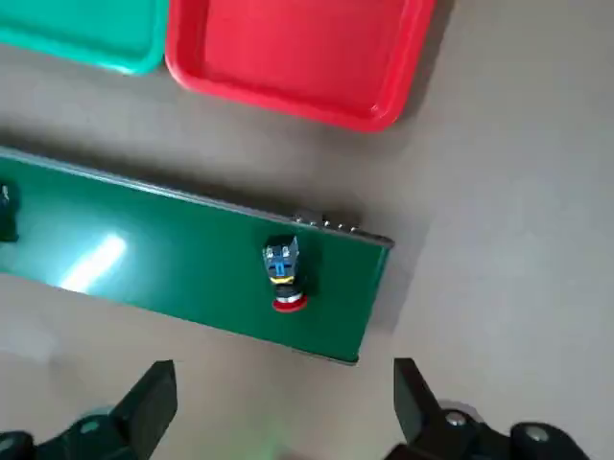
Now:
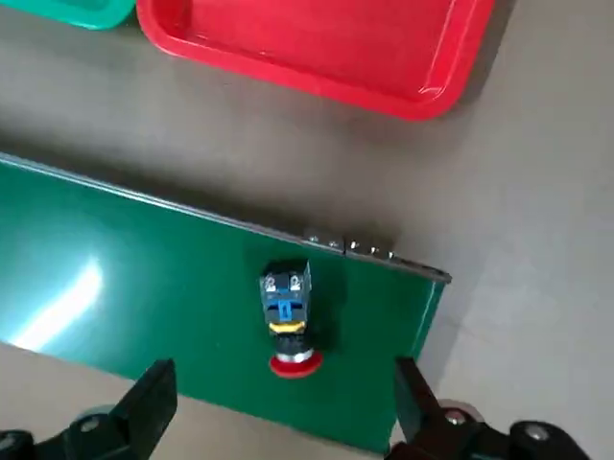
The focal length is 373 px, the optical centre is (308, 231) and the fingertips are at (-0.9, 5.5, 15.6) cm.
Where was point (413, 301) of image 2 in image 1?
[369, 260]
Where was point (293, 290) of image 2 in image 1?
[284, 256]
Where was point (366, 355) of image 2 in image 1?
[338, 296]
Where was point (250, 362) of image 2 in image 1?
[258, 303]
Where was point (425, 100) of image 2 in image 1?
[375, 118]
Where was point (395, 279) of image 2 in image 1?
[356, 246]
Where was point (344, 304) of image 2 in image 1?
[321, 262]
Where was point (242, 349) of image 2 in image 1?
[252, 294]
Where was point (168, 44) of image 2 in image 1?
[190, 85]
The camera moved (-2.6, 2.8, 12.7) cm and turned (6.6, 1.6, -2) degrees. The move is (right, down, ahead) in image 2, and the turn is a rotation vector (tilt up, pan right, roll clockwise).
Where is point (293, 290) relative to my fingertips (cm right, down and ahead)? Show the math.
In image 1: (284, 256)
Lens distortion: small, but there's too little parallax to triangulate reliably
Depth by eye ≈ 24.7 cm
Right of the camera = (x − centre x) × depth / focal length = (293 − 308) × 24.7 / 373 = -1.0 cm
Down from the camera = (y − centre y) × depth / focal length = (290 − 231) × 24.7 / 373 = 3.9 cm
Offset = (right, down, depth) − fingertips = (-1.0, 3.9, 24.7) − (-0.9, 5.5, 15.6) = (-0.1, -1.6, 9.1) cm
Between the fingers? no
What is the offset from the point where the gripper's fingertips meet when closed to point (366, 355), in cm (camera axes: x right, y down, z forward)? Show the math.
In image 1: (338, 296)
Lens distortion: small
Corrected for the turn = (338, 296) rotated by (-6.6, -1.6, 2) degrees = (325, 342)
Shift in x = 325 − 366 = -41 px
Pixels from centre = 325 − 308 = 17 px
Depth = (focal length × move right − pixels from centre × move ahead) / shift = (373 × (-2.6) − 17 × 12.7) / (-41) = (-969.8 − 215.9) / (-41) = -1185.7 / (-41) = 28.9 cm
Right of the camera = (x − centre x) × depth / focal length = (366 − 308) × 28.9 / 373 = 4.5 cm
Down from the camera = (y − centre y) × depth / focal length = (355 − 231) × 28.9 / 373 = 9.6 cm
Offset = (right, down, depth) − fingertips = (4.5, 9.6, 28.9) − (-0.9, 5.5, 15.6) = (5.4, 4.1, 13.3) cm
Between the fingers? no
